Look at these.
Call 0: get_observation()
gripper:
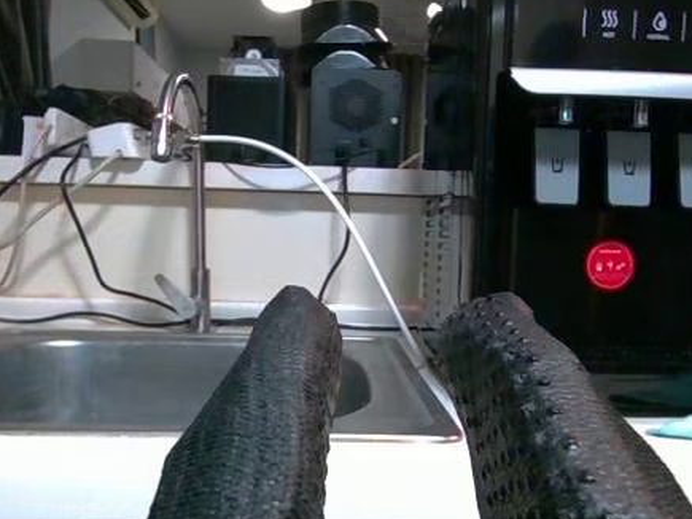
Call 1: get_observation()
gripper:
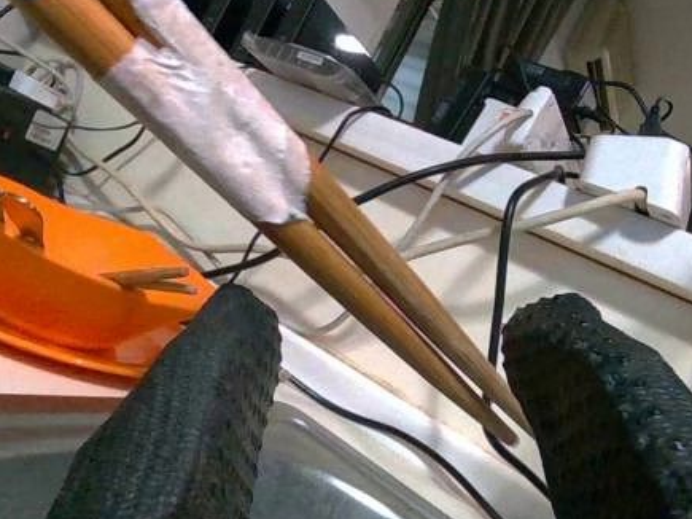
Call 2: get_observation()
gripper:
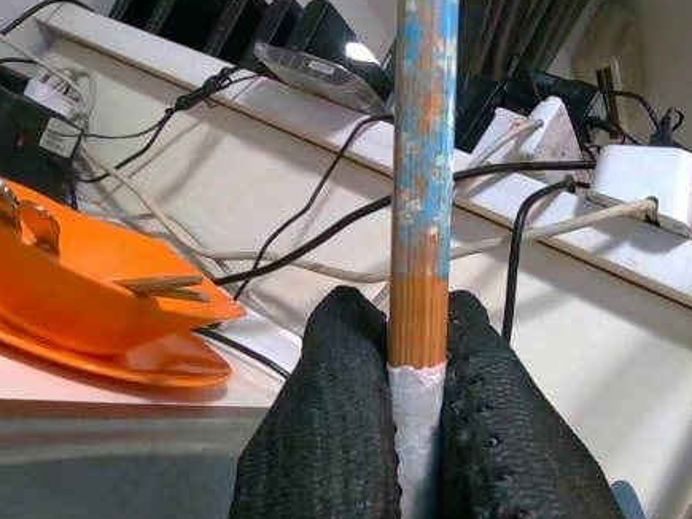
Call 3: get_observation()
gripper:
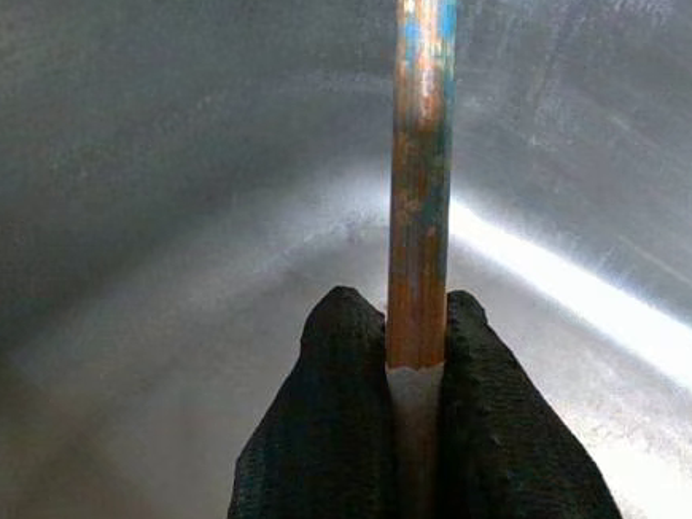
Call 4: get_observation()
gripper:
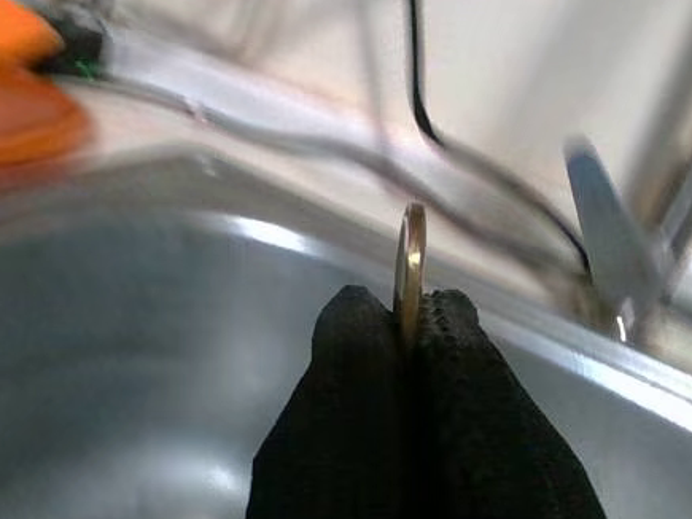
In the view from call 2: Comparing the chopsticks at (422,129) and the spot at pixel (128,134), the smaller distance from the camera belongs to the chopsticks at (422,129).
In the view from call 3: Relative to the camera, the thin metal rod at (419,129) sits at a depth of 7.9 cm.
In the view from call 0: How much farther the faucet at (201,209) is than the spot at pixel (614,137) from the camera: 32.9 cm.
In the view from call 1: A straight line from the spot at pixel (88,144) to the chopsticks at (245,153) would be 74.6 cm long.
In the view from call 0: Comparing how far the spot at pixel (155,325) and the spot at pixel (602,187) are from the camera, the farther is the spot at pixel (155,325).
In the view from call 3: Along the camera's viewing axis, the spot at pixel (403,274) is 7.6 cm out.
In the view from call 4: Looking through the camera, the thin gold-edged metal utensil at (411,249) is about 9.3 cm away.
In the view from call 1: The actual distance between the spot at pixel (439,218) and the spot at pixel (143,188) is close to 36.3 cm.
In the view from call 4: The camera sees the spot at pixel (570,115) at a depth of 36.3 cm.
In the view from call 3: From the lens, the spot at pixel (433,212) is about 7.6 cm away.
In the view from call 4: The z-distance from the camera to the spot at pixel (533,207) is 37.5 cm.
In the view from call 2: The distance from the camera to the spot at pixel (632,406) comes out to 44.6 cm.
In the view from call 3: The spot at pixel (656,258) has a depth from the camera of 27.9 cm.
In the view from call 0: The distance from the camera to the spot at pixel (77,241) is 94.9 cm.
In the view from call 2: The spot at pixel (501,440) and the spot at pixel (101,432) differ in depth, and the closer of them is the spot at pixel (501,440).
